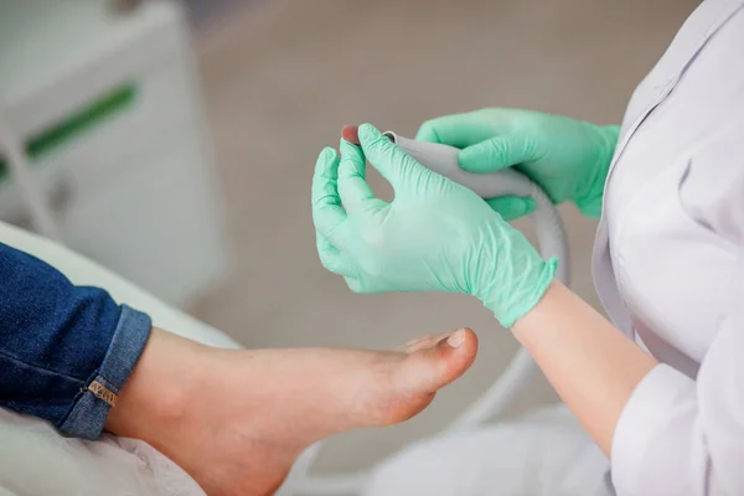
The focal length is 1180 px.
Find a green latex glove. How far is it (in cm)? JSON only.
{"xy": [419, 233], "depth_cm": 78.8}
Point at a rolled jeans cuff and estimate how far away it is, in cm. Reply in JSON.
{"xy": [108, 377], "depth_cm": 84.8}
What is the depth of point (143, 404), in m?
0.87
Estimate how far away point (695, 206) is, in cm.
73.2
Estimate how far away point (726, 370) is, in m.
0.69
